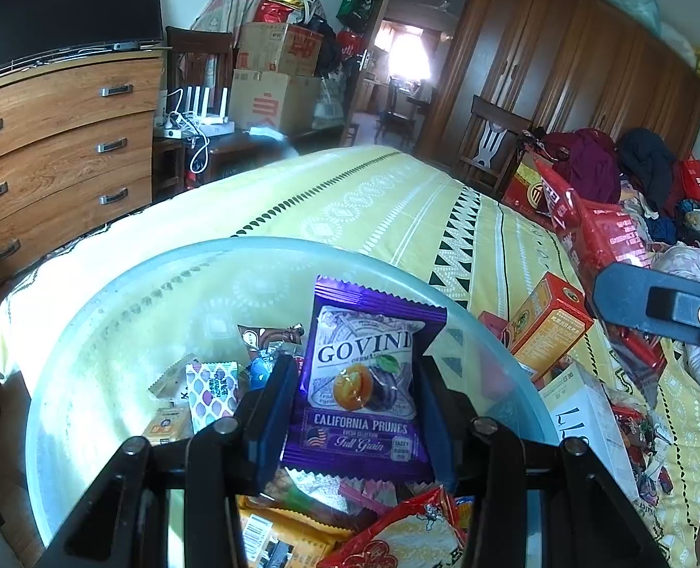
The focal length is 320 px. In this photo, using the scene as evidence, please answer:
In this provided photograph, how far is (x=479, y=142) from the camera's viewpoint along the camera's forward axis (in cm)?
176.6

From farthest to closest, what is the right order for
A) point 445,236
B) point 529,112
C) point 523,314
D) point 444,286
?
1. point 529,112
2. point 445,236
3. point 444,286
4. point 523,314

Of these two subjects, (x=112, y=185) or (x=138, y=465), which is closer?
(x=138, y=465)

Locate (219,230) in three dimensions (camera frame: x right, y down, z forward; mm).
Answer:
(-201, -84, 457)

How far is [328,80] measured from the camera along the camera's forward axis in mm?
1703

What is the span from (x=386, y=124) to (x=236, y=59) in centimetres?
320.1

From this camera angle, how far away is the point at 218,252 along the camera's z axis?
0.24m

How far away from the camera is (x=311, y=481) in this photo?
16.6 centimetres

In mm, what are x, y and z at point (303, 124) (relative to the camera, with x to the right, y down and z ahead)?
(-259, -890, 1595)

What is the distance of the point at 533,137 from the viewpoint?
1430mm

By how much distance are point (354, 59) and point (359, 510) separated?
2328 mm

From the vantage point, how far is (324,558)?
4.92 inches

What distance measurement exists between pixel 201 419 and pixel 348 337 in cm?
14.7

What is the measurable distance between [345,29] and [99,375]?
9.351 feet

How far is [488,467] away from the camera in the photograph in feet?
0.19

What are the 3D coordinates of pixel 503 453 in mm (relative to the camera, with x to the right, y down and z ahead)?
(37, 41, 62)

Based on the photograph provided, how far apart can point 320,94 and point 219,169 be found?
900 mm

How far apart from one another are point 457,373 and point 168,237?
412 mm

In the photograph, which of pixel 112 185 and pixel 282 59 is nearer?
pixel 112 185

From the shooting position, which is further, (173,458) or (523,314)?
(523,314)

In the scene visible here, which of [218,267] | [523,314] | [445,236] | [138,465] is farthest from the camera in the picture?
[445,236]

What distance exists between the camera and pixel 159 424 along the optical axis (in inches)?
7.13

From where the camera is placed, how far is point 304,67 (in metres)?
1.39
